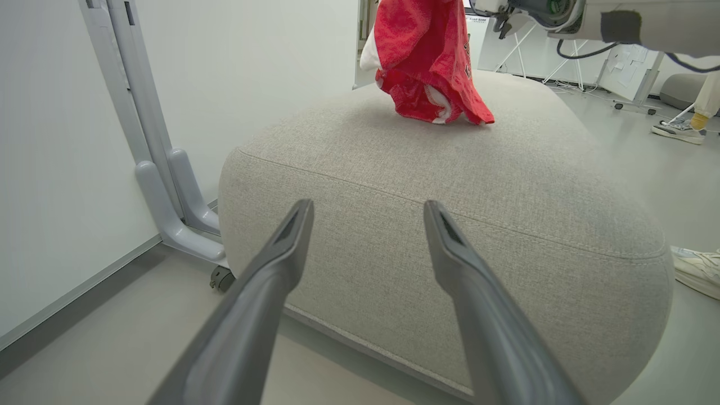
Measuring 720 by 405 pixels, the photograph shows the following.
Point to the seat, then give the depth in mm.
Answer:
[450, 185], 282 mm

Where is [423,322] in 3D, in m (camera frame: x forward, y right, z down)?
(0.294, 0.068, 0.137)

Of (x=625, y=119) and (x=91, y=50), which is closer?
(x=91, y=50)

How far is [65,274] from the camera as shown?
16.68 inches

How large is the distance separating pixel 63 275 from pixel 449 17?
68.2 centimetres

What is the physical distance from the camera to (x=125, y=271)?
0.566 meters

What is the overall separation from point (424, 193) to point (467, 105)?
0.148m

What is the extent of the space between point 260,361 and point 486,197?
0.256 metres

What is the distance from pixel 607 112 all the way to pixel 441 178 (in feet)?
9.138

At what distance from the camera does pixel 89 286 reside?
18.23 inches

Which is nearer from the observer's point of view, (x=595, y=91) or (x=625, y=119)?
(x=625, y=119)

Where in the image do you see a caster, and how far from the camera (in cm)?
(222, 279), 53.2 cm

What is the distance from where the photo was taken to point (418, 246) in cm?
27.0

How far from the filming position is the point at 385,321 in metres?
0.321

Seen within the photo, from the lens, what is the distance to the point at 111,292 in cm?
52.4

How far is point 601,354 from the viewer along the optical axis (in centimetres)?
23.6

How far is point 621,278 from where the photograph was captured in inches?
8.84

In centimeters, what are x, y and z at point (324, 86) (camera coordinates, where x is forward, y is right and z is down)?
(107.2, -13.6, -42.0)
